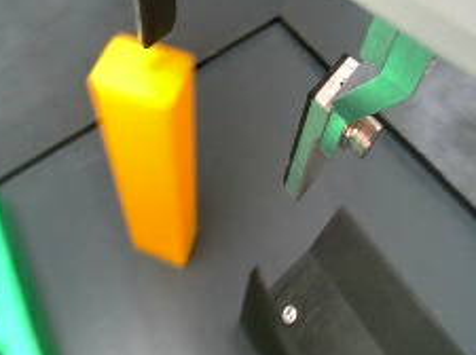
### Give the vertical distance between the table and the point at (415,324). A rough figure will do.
approx. 30 mm

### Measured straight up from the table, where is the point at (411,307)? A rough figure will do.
approx. 33 mm

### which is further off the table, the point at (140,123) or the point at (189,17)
the point at (140,123)

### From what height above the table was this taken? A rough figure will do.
approx. 270 mm

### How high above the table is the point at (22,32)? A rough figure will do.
approx. 73 mm

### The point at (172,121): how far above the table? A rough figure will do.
approx. 140 mm

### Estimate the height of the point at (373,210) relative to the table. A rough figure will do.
approx. 0 mm

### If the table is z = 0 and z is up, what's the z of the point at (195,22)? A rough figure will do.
approx. 32 mm

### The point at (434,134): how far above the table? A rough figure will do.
approx. 24 mm

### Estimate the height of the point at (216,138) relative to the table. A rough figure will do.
approx. 0 mm

